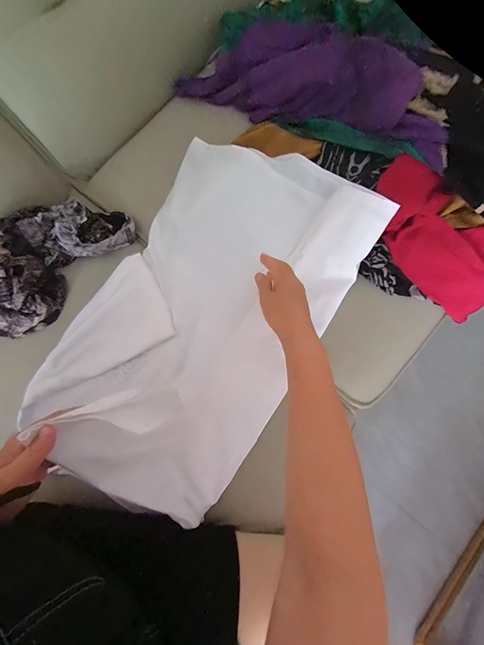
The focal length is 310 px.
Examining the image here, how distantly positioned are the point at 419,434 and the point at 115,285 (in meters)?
0.789

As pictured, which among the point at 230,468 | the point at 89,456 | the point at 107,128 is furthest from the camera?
the point at 107,128

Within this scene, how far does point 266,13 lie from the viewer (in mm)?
594

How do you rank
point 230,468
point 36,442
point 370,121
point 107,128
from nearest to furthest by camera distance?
point 36,442
point 230,468
point 370,121
point 107,128

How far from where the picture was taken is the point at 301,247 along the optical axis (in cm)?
51.9

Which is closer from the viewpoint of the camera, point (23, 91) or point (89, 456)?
point (89, 456)

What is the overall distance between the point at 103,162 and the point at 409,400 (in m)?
0.927

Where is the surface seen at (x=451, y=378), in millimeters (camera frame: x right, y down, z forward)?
(541, 147, 791)

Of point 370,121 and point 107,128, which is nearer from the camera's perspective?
point 370,121

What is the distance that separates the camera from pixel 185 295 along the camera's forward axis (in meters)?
0.512

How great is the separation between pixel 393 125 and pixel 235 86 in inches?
12.03

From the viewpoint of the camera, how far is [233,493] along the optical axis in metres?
0.454

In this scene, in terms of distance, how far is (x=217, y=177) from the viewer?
0.515 m

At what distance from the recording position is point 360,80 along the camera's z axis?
1.595 ft

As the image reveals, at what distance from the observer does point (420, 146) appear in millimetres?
474

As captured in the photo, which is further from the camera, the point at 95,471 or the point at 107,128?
the point at 107,128

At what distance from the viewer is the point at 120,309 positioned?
0.510 meters

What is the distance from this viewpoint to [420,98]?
501 mm

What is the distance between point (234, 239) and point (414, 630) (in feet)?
3.337

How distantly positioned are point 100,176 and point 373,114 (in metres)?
0.518

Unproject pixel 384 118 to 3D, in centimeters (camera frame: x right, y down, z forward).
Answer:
(22.1, -31.7, 48.4)

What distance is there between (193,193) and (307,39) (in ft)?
1.080

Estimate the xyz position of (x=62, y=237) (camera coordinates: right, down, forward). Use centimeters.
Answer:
(-30.9, -14.6, 52.7)
